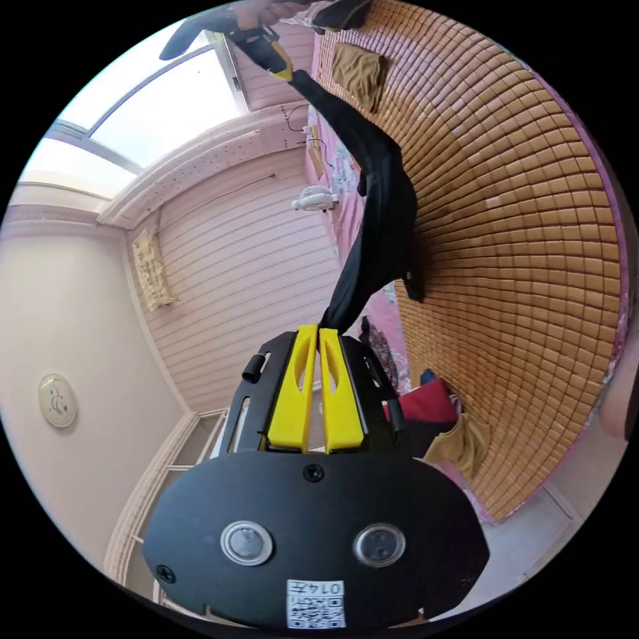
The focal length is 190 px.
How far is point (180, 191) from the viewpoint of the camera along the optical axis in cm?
142.0

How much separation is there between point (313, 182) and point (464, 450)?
6.843ft

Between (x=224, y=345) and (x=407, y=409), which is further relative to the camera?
(x=224, y=345)

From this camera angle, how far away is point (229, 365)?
2096 millimetres

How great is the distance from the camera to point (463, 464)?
0.45 m

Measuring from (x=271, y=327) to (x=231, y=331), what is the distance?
1.592ft

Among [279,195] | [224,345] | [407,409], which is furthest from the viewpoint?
[224,345]

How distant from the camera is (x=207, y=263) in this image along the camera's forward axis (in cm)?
175.8

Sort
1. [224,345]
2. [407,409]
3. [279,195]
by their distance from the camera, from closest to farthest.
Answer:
[407,409]
[279,195]
[224,345]

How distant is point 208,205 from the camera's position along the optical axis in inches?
62.14

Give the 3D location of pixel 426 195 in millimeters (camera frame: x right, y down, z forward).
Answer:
(283, -351, 383)

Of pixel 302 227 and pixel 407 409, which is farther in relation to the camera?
pixel 302 227

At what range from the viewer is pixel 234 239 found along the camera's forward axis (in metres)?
1.73

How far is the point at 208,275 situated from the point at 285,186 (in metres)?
1.27

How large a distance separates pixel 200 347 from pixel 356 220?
217.4 cm

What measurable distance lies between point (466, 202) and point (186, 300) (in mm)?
2455

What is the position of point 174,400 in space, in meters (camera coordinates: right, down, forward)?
(-2.128, 1.071, 2.052)

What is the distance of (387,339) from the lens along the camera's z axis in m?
1.17

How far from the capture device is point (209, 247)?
1713 mm

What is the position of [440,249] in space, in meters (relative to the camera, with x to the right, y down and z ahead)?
(0.329, -0.210, 0.431)

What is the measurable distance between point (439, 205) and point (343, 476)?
0.55 m

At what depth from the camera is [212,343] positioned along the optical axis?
2005 mm
